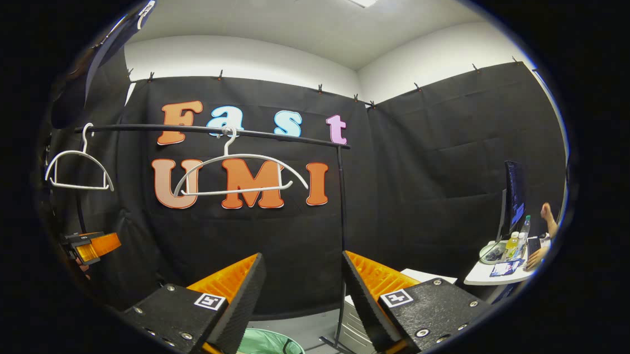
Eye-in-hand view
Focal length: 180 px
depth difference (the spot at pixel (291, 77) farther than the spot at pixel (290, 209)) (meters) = 0.90
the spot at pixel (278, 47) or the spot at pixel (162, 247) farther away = spot at pixel (278, 47)
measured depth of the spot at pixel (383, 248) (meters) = 1.38
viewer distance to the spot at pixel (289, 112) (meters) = 1.24
